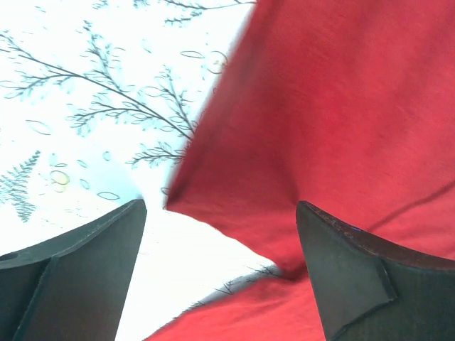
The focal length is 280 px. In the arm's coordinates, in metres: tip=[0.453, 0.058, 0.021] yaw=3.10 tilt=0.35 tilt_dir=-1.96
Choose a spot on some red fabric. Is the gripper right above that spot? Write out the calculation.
Red fabric: at (329, 114)
Going straight down, the gripper lands at: (218, 202)
Gap right in the image: about 0.053 m
Gap up in the image: about 0.049 m
Image right, in the arm's axes = (cos(yaw), sin(yaw)) = (cos(3.10), sin(3.10)) = (-0.999, 0.042)
Image up, in the arm's axes = (-sin(yaw), cos(yaw)) = (-0.042, -0.999)
Move = gap right * image right + gap up * image up = 0.053 * (-0.999, 0.042) + 0.049 * (-0.042, -0.999) = (-0.055, -0.047) m
Target = tip + move = (0.453, 0.058) + (-0.055, -0.047) = (0.398, 0.011) m
Length of the move = sqrt((-0.055)^2 + (-0.047)^2) = 0.072 m
Lined up (within 0.02 m)? 0.072 >= 0.02, so no
